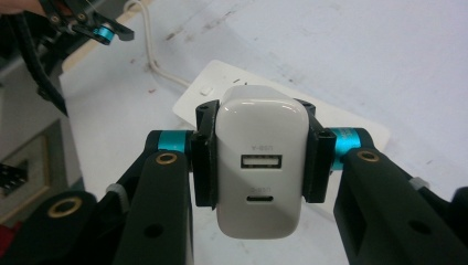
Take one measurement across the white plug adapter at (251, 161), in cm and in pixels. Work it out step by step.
Real size ≈ 3.2 cm
Edge pixels: (217, 161), (304, 161)
Size in pixels = 304 - 217 = 87 px
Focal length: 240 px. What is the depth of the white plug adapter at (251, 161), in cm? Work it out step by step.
Distance from the camera = focal length * real size / size in pixels = 240 * 3.2 / 87 = 8.8 cm
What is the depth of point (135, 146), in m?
0.324
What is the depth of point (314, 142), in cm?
8.6
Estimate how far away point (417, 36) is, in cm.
25.5
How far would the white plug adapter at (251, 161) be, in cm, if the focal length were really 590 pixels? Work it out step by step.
Distance from the camera = focal length * real size / size in pixels = 590 * 3.2 / 87 = 21.7 cm
